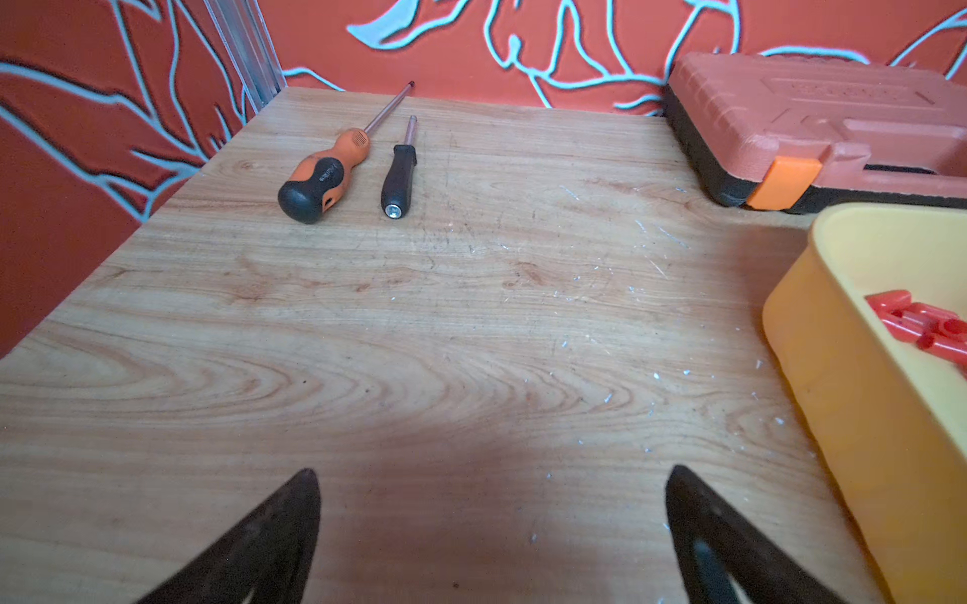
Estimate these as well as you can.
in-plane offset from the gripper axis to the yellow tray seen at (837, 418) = 15.8 cm to the right / 2.9 cm down
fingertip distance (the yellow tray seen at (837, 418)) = 16.8 cm
